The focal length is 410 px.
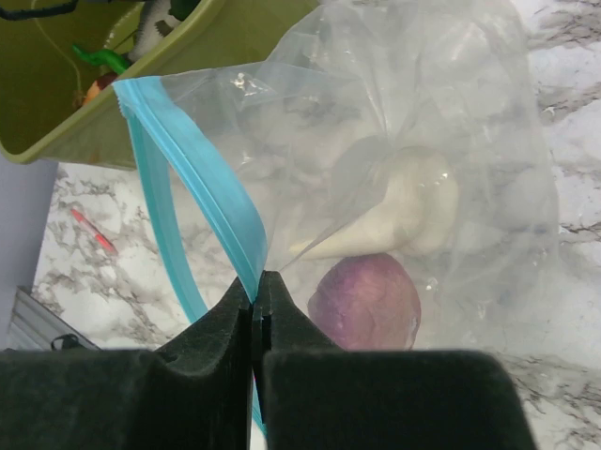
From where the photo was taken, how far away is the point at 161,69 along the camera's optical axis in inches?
12.70

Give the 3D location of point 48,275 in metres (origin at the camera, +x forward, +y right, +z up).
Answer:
(0.673, -0.435, -0.087)

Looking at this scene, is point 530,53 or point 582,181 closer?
point 582,181

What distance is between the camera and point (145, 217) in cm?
54.9

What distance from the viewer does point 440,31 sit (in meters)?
0.340

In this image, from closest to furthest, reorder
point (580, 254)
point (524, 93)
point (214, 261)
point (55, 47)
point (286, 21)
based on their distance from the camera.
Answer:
point (580, 254) < point (524, 93) < point (286, 21) < point (214, 261) < point (55, 47)

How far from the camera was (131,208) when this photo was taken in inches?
22.37

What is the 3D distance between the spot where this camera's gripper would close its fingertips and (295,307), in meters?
0.045

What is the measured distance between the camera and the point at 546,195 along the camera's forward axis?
0.312 metres

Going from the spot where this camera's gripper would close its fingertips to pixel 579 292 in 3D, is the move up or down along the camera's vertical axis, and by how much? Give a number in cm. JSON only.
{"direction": "down", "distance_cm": 2.9}

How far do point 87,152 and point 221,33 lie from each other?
8.72 inches

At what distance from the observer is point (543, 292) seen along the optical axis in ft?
1.010

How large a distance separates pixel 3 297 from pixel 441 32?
81.1 centimetres

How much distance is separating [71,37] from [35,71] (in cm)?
8.4

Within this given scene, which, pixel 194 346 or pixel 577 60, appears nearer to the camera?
pixel 194 346

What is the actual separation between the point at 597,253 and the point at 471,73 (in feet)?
0.541

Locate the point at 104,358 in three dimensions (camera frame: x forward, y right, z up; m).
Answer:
(0.033, -0.016, -0.011)

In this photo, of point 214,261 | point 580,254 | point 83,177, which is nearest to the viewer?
point 580,254

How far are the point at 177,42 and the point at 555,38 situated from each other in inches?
11.26

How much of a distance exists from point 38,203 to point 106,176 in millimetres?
215

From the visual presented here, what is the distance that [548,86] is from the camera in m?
0.317

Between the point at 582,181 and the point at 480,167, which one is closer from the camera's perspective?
the point at 582,181

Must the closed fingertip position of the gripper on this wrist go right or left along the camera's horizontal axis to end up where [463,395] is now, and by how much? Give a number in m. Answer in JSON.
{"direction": "right", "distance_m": 0.028}

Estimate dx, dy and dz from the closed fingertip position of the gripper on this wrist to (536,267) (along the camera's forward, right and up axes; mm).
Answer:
(162, 191, -13)

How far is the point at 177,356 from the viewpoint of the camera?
0.234ft

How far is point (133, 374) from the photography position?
1.26 inches

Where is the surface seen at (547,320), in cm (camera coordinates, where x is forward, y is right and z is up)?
(30.4, 18.0, -7.0)
